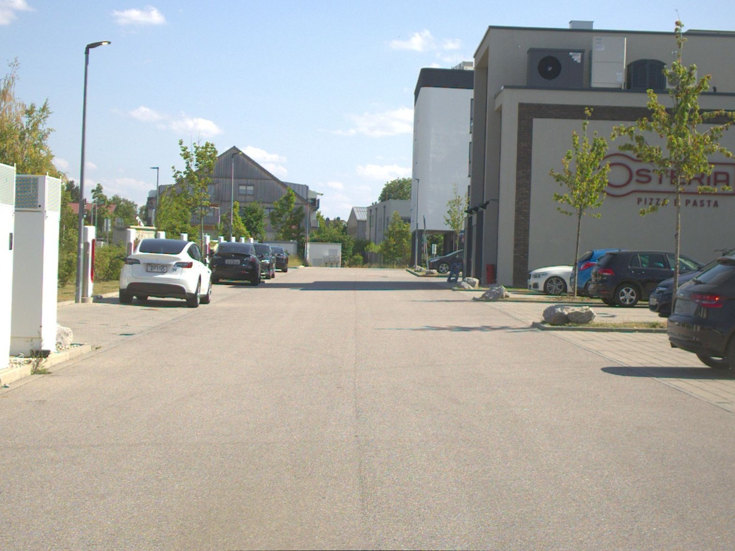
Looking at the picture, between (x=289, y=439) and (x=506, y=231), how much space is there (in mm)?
46124

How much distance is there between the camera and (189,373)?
1838 centimetres

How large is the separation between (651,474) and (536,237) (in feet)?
144

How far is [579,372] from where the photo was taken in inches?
725

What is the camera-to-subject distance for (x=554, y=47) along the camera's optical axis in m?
57.7

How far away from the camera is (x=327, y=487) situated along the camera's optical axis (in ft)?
32.1

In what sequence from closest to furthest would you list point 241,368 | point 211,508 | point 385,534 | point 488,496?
point 385,534 < point 211,508 < point 488,496 < point 241,368

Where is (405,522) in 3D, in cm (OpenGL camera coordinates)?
(21, -136, -869)

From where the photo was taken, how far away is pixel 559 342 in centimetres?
2385

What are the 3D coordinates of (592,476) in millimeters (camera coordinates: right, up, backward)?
(1486, -1321, -10406)

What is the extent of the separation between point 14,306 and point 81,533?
923 cm

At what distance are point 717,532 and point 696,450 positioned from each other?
3.05 m

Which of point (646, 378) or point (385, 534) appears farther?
point (646, 378)

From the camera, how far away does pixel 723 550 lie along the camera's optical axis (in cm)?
812

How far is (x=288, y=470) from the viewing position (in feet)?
34.9

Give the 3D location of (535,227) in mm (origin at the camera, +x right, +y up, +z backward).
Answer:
(5787, 1650, -54312)

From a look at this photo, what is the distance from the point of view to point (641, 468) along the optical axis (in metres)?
10.8

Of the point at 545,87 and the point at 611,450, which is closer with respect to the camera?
the point at 611,450

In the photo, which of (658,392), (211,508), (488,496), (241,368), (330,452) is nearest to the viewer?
(211,508)

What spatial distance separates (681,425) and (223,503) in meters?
4.99

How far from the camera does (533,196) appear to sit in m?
54.3

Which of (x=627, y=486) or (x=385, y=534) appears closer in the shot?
(x=385, y=534)

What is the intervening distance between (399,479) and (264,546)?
2.33 meters
